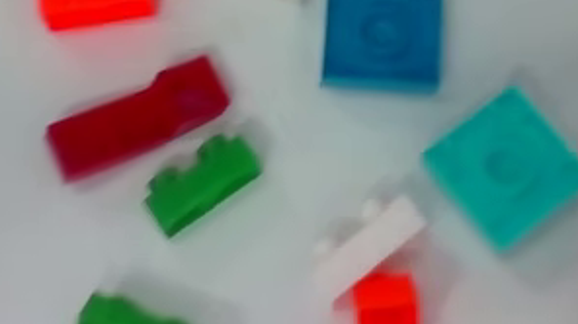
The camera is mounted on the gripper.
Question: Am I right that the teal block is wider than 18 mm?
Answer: Yes

